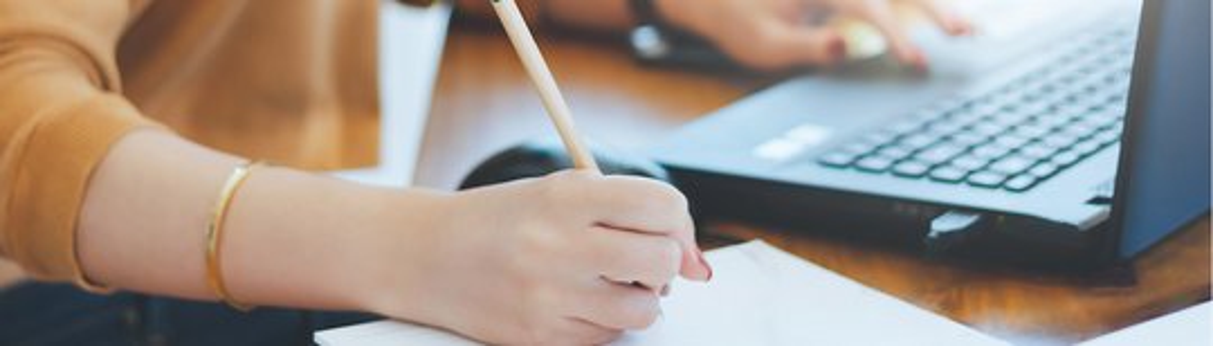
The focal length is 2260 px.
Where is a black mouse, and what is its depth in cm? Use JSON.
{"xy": [555, 160], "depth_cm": 113.4}
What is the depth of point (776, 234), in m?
1.14
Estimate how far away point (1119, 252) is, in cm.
105.1
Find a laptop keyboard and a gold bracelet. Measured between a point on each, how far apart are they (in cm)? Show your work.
Laptop keyboard: pixel (1007, 124), depth ≈ 116.6 cm
Gold bracelet: pixel (219, 234), depth ≈ 107.2 cm
Difference in the image plane ≈ 39.4 cm
Depth difference = 116.6 − 107.2 = 9.4 cm
Total distance = √(difference in the image plane² + depth difference²) = √(39.4² + 9.4²) = 40.5 cm
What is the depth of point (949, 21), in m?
1.43
